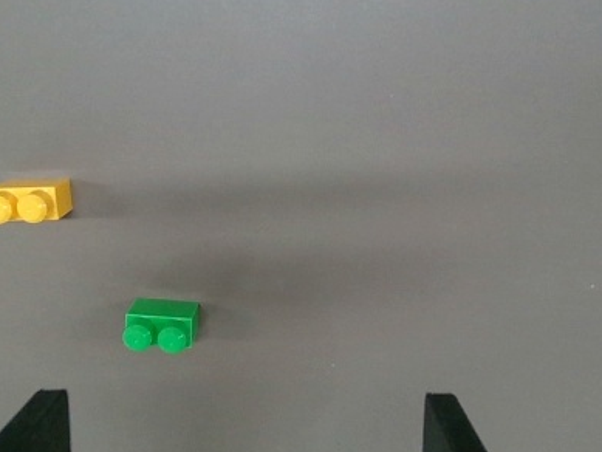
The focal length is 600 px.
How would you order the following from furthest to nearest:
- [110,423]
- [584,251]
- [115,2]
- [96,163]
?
[110,423] → [584,251] → [96,163] → [115,2]

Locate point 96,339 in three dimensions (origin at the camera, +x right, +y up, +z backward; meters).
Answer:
(-0.205, -0.114, -0.608)

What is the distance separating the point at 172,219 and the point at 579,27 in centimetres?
41.4

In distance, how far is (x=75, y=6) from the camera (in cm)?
51.4

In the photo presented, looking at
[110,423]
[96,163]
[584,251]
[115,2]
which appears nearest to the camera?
[115,2]

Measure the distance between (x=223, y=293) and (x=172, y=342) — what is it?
0.071 meters

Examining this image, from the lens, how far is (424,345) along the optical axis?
61.7 centimetres

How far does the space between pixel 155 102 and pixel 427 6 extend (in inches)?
10.26

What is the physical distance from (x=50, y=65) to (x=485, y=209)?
0.427 m

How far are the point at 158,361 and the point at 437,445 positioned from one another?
1.686ft

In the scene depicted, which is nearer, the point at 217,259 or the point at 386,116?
the point at 386,116

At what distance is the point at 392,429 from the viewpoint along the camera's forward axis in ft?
2.113

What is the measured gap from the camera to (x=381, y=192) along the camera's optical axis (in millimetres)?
570

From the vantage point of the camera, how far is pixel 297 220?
577 mm

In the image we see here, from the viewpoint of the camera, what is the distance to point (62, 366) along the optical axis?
615 millimetres

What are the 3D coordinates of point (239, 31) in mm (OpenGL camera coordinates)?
(-55, 174, -524)

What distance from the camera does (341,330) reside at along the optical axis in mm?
610

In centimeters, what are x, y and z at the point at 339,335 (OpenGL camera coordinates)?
(3.8, -10.8, -61.2)

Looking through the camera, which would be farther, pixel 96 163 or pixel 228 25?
pixel 96 163

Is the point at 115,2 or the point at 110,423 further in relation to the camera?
the point at 110,423

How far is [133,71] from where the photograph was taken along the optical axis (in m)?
0.532

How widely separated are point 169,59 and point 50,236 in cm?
20.7

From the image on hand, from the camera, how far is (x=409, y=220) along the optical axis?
57.9cm
